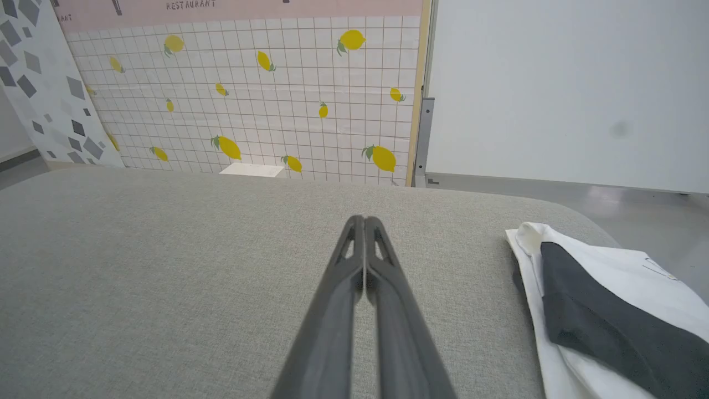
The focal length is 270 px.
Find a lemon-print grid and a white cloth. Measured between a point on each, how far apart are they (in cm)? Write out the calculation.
Lemon-print grid: at (267, 114), depth ≈ 90.0 cm
White cloth: at (623, 269), depth ≈ 29.0 cm
Gap in the image plane ≈ 68.3 cm
Depth gap = 90.0 - 29.0 = 61.0 cm
Distance = √(gap in the image plane² + depth gap²) = √(68.3² + 61.0²) = 91.6 cm
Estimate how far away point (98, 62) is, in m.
0.923
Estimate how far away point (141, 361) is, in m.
0.207
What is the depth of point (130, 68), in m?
0.912
